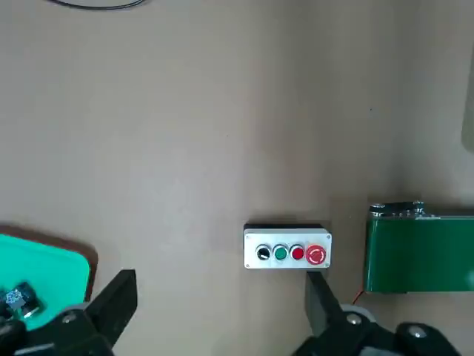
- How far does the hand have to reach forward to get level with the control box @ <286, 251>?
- 15.1 inches.
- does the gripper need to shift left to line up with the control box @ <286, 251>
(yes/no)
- No.
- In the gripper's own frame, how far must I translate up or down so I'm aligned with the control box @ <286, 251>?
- 5.2 inches down.
